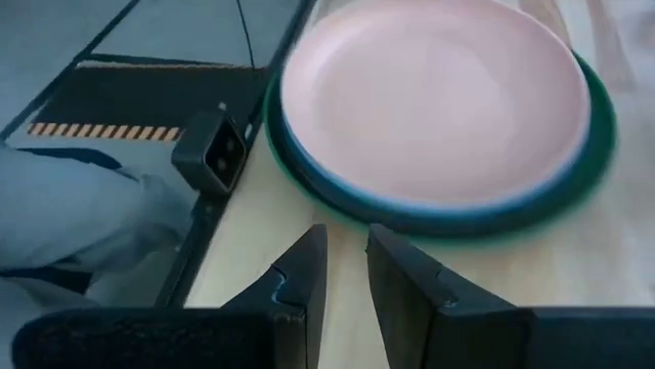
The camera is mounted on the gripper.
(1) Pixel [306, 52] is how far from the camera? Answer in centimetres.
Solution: The distance from the camera to pixel [306, 52] is 25.2 centimetres.
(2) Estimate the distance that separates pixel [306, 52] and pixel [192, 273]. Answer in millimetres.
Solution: Taking depth into account, pixel [306, 52] and pixel [192, 273] are 180 millimetres apart.
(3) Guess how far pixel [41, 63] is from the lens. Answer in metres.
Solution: From the lens, pixel [41, 63] is about 1.858 metres away.
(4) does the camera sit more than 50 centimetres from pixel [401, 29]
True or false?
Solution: False.
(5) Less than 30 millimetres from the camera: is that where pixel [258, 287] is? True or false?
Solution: False.
